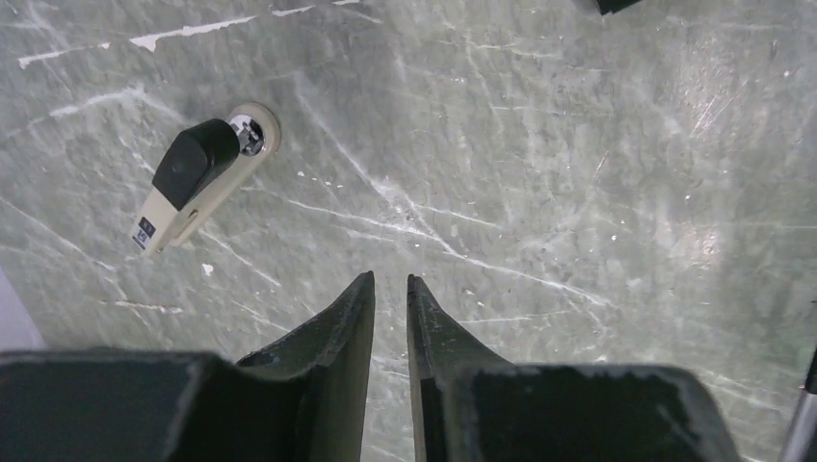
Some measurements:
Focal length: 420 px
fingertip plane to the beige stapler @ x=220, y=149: 0.11 meters
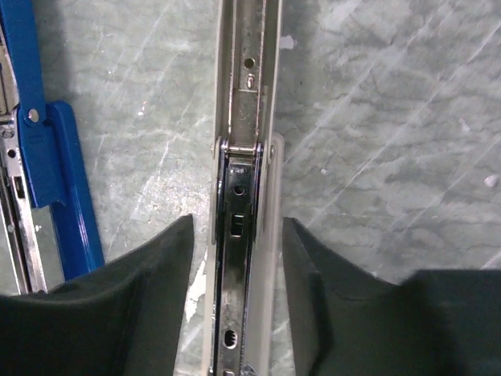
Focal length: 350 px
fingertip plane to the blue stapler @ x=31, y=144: 0.03 meters
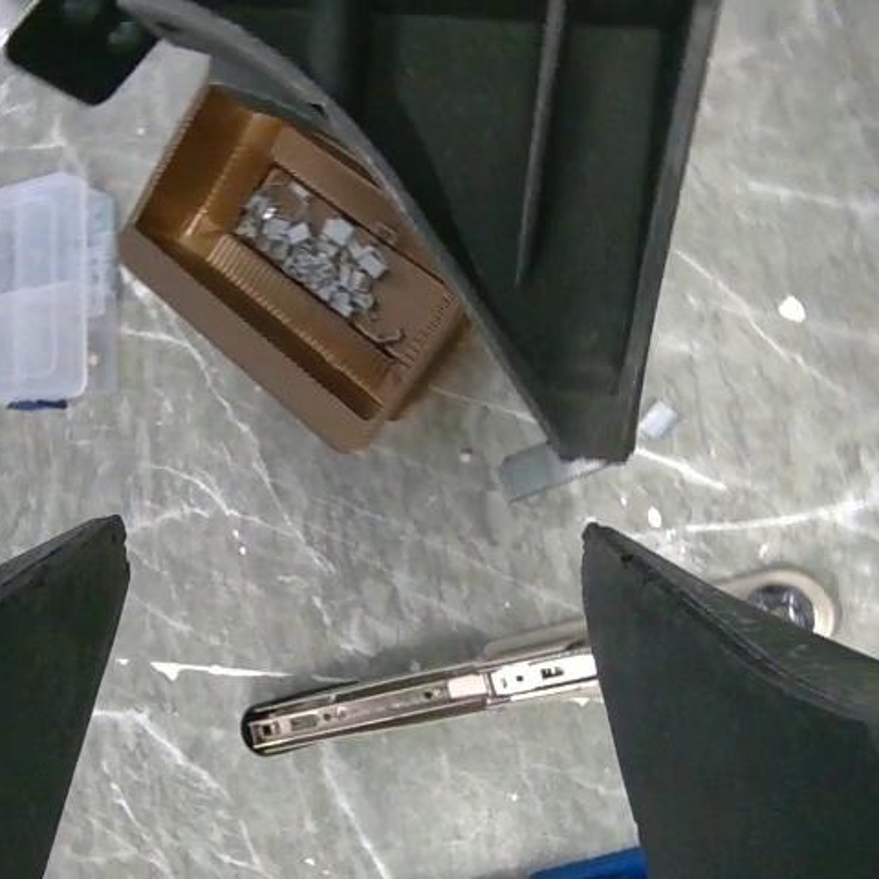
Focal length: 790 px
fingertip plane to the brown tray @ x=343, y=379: 0.21 meters
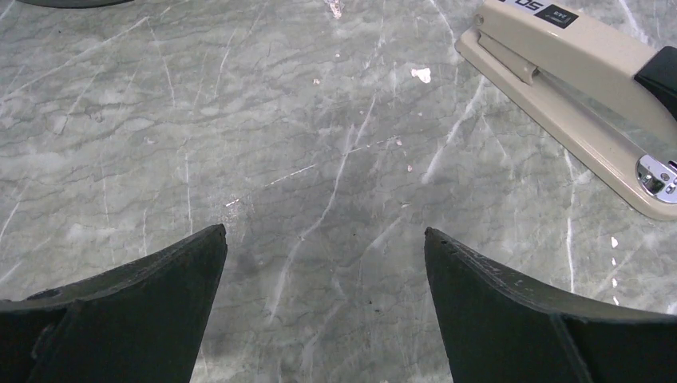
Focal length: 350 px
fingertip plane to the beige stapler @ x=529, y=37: 0.09 meters
